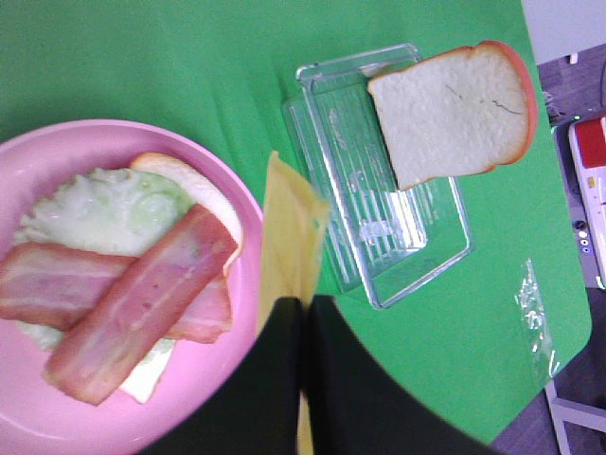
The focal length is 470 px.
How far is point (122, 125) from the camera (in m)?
0.280
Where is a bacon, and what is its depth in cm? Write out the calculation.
Location: (96, 355)
Opposite edges: (114, 283), (167, 331)
Span in pixels = √((167 - 114)² + (331 - 283)²) = 72 px
Actual span ≈ 4.3 cm
Distance from the camera = focal length · actual span / span in pixels = 470 · 4.3 / 72 = 28.1 cm
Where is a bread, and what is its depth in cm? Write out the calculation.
Location: (457, 113)
Opposite edges: (385, 137), (533, 90)
Span in pixels = √((533 - 385)² + (137 - 90)²) = 155 px
Actual span ≈ 13.0 cm
Distance from the camera = focal length · actual span / span in pixels = 470 · 13.0 / 155 = 39.4 cm
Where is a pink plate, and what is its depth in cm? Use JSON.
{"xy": [44, 422], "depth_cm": 26.4}
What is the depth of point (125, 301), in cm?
27.2
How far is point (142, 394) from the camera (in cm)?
28.0
